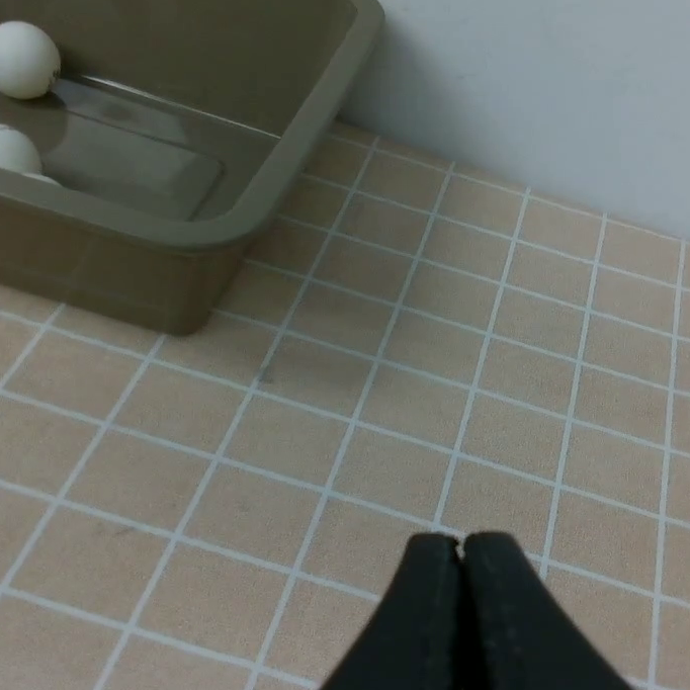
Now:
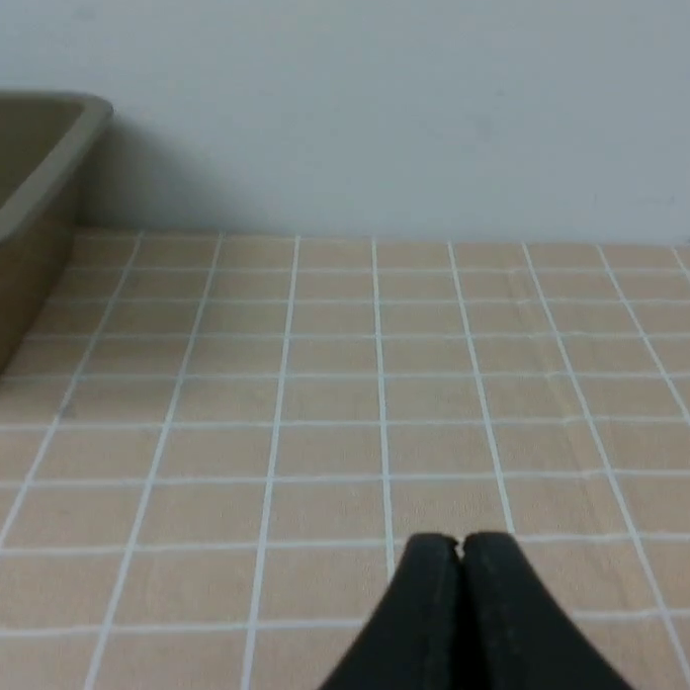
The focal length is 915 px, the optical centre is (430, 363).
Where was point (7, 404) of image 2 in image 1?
[214, 346]
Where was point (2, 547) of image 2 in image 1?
[183, 534]
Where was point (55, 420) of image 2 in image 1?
[253, 382]
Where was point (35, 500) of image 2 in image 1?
[220, 483]
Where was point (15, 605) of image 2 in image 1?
[184, 609]
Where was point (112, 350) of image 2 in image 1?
[319, 303]
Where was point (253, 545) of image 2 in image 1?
hidden
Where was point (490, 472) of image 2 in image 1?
[650, 589]
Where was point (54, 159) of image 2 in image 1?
[313, 105]
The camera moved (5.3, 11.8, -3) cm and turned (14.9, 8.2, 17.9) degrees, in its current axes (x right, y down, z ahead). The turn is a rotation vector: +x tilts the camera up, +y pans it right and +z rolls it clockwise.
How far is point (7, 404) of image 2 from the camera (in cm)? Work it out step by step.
Same point in image 1: (214, 346)
Lens distortion: small
Without the rotation = (214, 346) rotated by (-14.9, -8.2, -17.9) degrees = (104, 686)
Shift in y = 686 − 404 = 282 px
Pixels from centre = 686 − 363 = 323 px
Depth = (focal length × move down − pixels from centre × move ahead) ÷ shift = (915 × 11.8 − 323 × (-3)) ÷ 282 = (10797 − (-969)) ÷ 282 = 11766 ÷ 282 = 41.7 cm
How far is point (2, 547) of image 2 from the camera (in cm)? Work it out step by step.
Same point in image 1: (183, 534)
Lens distortion: small
Without the rotation = (183, 534) rotated by (-14.9, -8.2, -17.9) degrees = (120, 916)
Shift in y = 916 − 547 = 369 px
Pixels from centre = 916 − 363 = 553 px
Depth = (focal length × move down − pixels from centre × move ahead) ÷ shift = (915 × 11.8 − 553 × (-3)) ÷ 369 = (10797 − (-1659)) ÷ 369 = 12456 ÷ 369 = 33.8 cm
